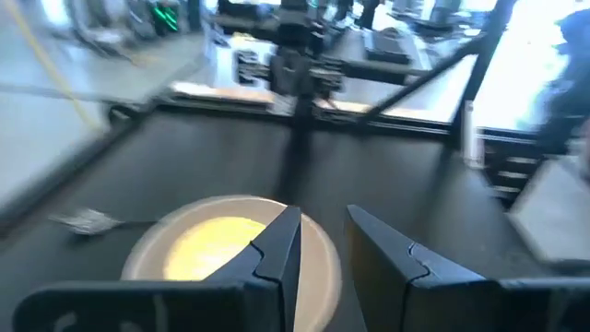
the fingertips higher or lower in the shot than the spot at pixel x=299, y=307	higher
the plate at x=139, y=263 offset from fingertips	left 17 cm, down 14 cm and forward 16 cm
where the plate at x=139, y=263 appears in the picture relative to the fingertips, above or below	below
